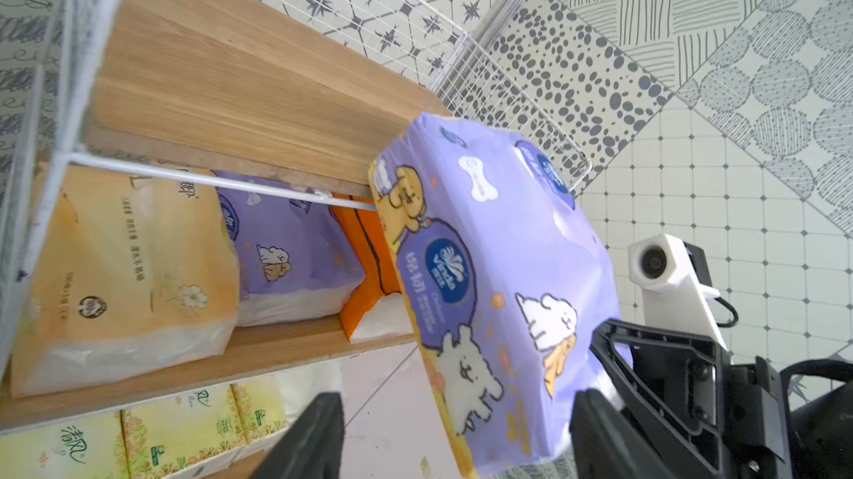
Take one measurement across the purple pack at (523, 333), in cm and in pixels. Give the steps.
Actual size ~ 14.3 cm
Edge pixels: (458, 119), (559, 451)
Apparent size = sqrt((559 - 458)**2 + (451 - 119)**2) = 347 px
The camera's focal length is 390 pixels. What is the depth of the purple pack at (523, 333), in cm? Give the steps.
Distance from the camera = focal length * actual size / apparent size = 390 * 14.3 / 347 = 16.1 cm
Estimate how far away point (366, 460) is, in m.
0.540
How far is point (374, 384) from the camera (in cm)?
63.2
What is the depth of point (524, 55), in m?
0.742
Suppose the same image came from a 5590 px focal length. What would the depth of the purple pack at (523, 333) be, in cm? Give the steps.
Distance from the camera = focal length * actual size / apparent size = 5590 * 14.3 / 347 = 230.4 cm
